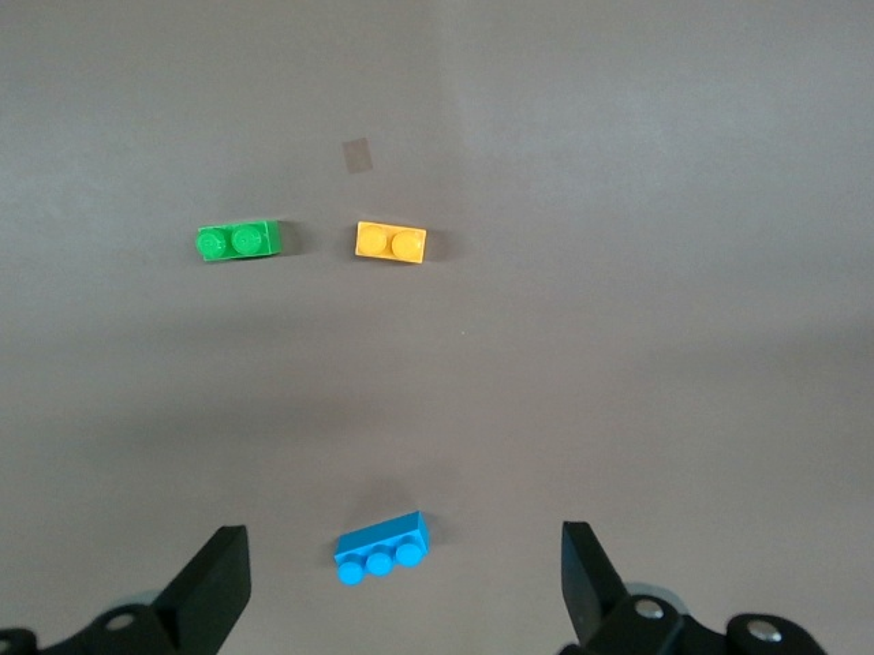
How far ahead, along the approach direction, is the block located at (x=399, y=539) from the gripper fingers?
Roughly 14.6 inches.
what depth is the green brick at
18.4 inches or so.
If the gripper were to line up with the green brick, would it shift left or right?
It's left for the green brick.
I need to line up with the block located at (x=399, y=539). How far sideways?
1.3 inches left, more or less.
